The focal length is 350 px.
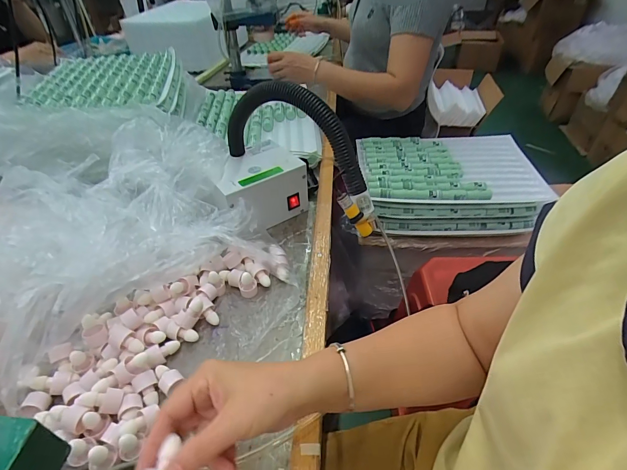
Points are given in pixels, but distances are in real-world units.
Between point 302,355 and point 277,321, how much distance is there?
73 mm

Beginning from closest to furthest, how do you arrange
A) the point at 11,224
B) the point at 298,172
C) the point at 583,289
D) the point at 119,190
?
the point at 583,289 → the point at 11,224 → the point at 119,190 → the point at 298,172

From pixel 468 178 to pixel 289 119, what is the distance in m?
0.494

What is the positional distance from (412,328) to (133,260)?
342 millimetres

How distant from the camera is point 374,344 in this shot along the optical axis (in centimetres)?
33.3

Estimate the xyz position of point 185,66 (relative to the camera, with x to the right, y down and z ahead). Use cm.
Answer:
(-48.9, -64.3, 132.7)

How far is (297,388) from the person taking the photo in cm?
27.8

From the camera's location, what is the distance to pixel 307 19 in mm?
1390

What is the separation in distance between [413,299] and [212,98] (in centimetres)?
79.7

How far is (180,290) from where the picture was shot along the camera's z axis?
1.618ft

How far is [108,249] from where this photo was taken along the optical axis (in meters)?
0.408

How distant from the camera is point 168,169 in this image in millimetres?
556

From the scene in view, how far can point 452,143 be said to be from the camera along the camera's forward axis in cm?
101.5

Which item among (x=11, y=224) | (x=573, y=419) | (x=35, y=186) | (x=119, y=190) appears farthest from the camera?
(x=119, y=190)

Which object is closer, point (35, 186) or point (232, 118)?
point (35, 186)

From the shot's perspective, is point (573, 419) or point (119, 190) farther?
point (119, 190)

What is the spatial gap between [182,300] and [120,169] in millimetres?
256

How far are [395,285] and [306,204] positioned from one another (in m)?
0.456

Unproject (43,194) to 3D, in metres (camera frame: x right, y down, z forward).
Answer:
(-0.347, -0.052, 0.447)

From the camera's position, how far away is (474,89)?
1.951 m

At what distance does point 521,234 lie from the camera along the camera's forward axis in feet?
2.918

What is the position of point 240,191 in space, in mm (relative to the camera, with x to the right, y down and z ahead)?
(-116, -69, 555)

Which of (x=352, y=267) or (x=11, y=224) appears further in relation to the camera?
(x=352, y=267)
